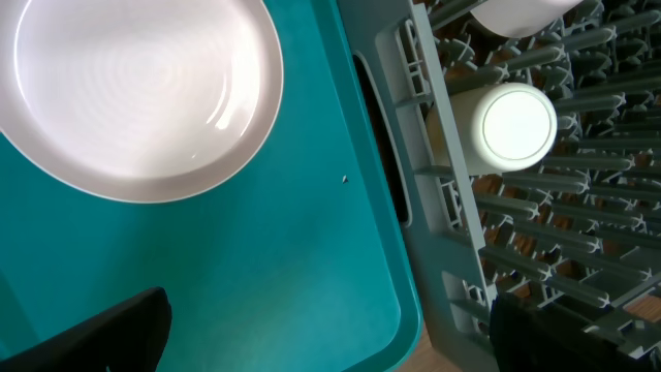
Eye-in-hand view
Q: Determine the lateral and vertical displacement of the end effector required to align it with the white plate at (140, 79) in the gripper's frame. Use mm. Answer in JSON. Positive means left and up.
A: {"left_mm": 137, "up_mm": 36}
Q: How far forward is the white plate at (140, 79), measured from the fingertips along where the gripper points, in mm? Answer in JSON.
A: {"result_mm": 179}
